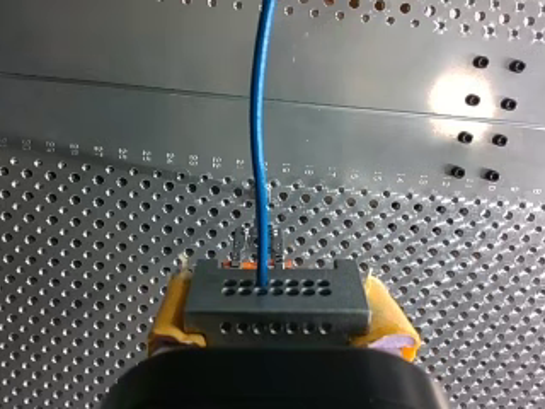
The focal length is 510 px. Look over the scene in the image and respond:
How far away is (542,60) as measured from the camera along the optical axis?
1.381 ft

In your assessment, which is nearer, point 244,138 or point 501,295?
point 244,138

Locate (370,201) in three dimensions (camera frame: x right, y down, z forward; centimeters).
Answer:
(8.7, -0.2, 45.6)

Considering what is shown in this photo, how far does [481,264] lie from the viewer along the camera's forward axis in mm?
470

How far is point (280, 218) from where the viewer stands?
1.494 feet

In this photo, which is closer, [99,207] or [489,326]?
[99,207]

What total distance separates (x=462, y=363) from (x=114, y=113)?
1.306ft

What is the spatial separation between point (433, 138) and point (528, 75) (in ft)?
0.291

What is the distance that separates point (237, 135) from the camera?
43.3 centimetres

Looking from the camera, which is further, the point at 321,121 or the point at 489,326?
the point at 489,326

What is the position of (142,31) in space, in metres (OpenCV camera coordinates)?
(-0.103, -0.136, 0.409)

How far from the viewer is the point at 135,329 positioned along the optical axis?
0.482m

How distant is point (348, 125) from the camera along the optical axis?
1.420 ft

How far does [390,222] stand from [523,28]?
0.187 m

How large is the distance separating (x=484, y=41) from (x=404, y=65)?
6.5 centimetres

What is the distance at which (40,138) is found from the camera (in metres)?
0.431

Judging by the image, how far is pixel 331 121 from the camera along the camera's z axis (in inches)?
16.99

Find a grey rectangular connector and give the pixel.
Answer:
(278,299)
